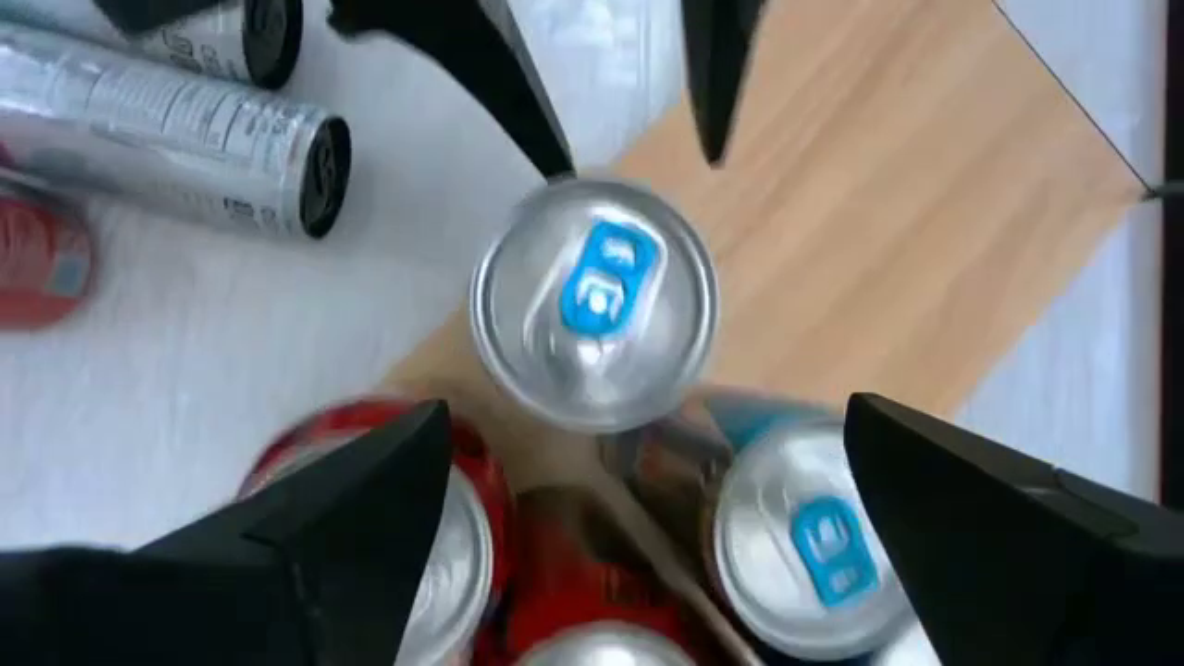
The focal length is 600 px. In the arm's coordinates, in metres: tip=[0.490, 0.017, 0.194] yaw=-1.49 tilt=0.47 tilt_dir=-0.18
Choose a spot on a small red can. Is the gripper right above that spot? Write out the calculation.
Small red can: pixel (470, 561)
Where the gripper would land: (631, 428)
Error right in the picture ≈ -0.034 m
Error up in the picture ≈ -0.030 m
Picture right, in the arm's axes = (cos(yaw), sin(yaw)) = (cos(-1.49), sin(-1.49)) = (0.081, -0.997)
Picture up, in the arm's axes = (-sin(yaw), cos(yaw)) = (0.997, 0.081)
Move = error right · picture right + error up · picture up = -0.034 · (0.081, -0.997) + (-0.030) · (0.997, 0.081) = (-0.033, 0.031) m
New position = tip + move = (0.490, 0.017) + (-0.033, 0.031) = (0.457, 0.048) m
Length of the move = √((-0.033)² + 0.031²) = 0.045 m
Lined up (within 0.02 m)? 0.045 ≥ 0.02, so no
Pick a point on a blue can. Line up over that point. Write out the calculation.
Blue can: pixel (733, 468)
Where the gripper would land: (631, 428)
Error right in the picture ≈ 0.023 m
Error up in the picture ≈ -0.010 m
Picture right, in the arm's axes = (cos(yaw), sin(yaw)) = (cos(-1.49), sin(-1.49)) = (0.081, -0.997)
Picture up, in the arm's axes = (-sin(yaw), cos(yaw)) = (0.997, 0.081)
Move = error right · picture right + error up · picture up = 0.023 · (0.081, -0.997) + (-0.010) · (0.997, 0.081) = (-0.008, -0.024) m
New position = tip + move = (0.490, 0.017) + (-0.008, -0.024) = (0.482, -0.007) m
Length of the move = √((-0.008)² + (-0.024)²) = 0.025 m
Lined up to begin with (within 0.02 m)? 0.025 ≥ 0.02, so no
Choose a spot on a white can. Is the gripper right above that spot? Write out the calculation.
White can: pixel (137, 130)
Where the gripper would land: (631, 428)
Error right in the picture ≈ -0.163 m
Error up in the picture ≈ 0.102 m
Picture right, in the arm's axes = (cos(yaw), sin(yaw)) = (cos(-1.49), sin(-1.49)) = (0.081, -0.997)
Picture up, in the arm's axes = (-sin(yaw), cos(yaw)) = (0.997, 0.081)
Move = error right · picture right + error up · picture up = -0.163 · (0.081, -0.997) + 0.102 · (0.997, 0.081) = (0.088, 0.171) m
New position = tip + move = (0.490, 0.017) + (0.088, 0.171) = (0.578, 0.188) m
Length of the move = √(0.088² + 0.171²) = 0.192 m
Lined up (within 0.02 m)? 0.192 ≥ 0.02, so no
